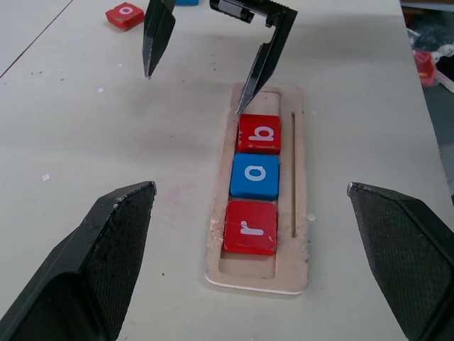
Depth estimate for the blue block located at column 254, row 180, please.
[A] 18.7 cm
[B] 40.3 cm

A

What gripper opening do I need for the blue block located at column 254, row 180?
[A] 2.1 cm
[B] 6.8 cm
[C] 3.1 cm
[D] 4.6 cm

C

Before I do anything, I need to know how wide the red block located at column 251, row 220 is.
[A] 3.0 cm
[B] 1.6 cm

A

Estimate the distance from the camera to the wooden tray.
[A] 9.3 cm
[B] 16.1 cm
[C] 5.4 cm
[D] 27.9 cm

B

